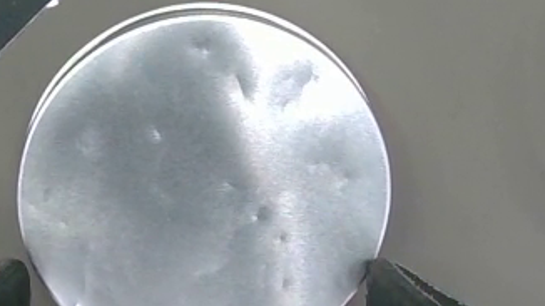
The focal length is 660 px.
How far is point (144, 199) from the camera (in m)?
0.143
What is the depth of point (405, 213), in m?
0.158
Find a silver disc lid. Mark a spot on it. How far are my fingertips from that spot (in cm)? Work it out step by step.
Where the fingertips would meet: at (195, 280), depth ≈ 14.9 cm
Silver disc lid: at (206, 169), depth ≈ 14.1 cm
Forward = object depth − fingertip depth = 14.1 − 14.9 = -0.8 cm
Right of the fingertips ≈ 0.2 cm
Down from the fingertips ≈ -2.5 cm
Total distance = √(forward² + right² + down²) = √((-0.8)² + 0.2² + (-2.5)²) = 2.6 cm
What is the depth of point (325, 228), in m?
0.147
